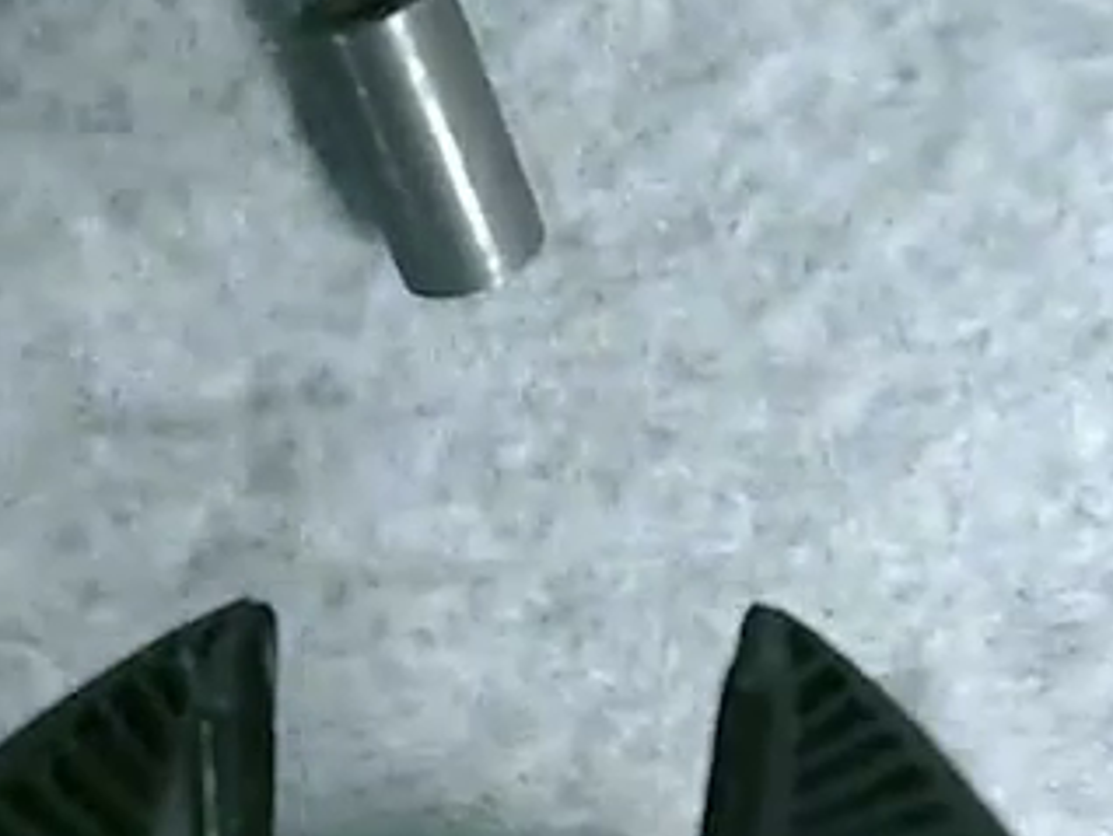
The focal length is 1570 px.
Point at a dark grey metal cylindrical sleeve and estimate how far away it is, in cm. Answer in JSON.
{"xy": [428, 127], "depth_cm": 16.7}
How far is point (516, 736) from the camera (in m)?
0.23
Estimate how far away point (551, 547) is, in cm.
21.4
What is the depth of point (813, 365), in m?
0.20
